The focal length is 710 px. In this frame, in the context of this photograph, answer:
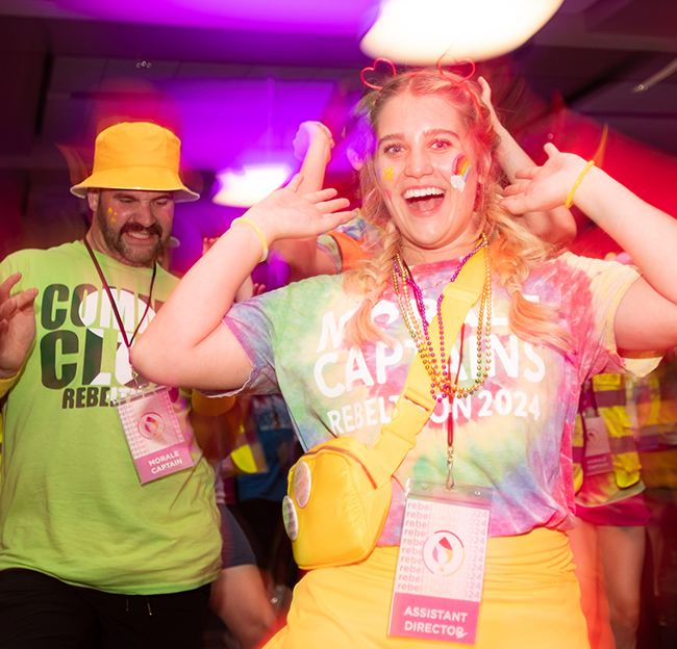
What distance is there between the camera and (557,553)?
1.34 m

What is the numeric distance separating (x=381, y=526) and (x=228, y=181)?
7.93 metres

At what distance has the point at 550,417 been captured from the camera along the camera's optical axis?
4.45 ft

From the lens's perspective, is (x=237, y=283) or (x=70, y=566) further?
(x=70, y=566)

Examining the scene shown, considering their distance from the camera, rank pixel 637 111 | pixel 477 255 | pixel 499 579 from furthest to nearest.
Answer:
pixel 637 111
pixel 477 255
pixel 499 579

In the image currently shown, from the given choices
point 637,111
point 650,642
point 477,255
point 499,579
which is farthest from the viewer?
point 637,111

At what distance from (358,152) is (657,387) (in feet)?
7.31

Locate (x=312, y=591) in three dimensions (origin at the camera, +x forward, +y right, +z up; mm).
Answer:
(1340, -48, -505)

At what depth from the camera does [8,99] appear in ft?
19.7

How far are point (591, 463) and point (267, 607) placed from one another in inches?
58.5

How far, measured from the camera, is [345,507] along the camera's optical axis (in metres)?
1.27

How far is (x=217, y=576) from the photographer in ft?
7.87

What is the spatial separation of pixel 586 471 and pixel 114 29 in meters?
3.86

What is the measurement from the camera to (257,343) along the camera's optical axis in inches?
59.7

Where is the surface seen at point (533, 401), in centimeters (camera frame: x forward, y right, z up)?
(135, 37, -15)

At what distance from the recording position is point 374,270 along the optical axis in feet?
5.22

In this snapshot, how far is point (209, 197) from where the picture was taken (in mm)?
9766

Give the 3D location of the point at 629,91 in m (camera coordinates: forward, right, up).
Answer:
(6.08, 2.50, 2.01)

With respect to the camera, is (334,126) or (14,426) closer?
(14,426)

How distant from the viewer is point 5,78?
5359 millimetres

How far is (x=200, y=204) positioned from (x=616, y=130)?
5.43 m

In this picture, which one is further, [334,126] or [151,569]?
[334,126]

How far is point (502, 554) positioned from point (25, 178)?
789 cm
